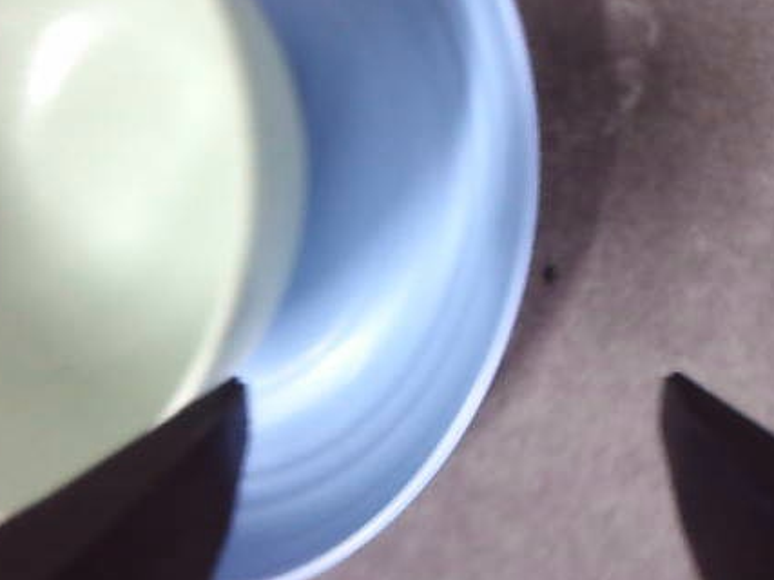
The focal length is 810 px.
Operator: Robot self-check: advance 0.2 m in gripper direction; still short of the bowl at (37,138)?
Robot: No
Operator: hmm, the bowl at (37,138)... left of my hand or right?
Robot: left
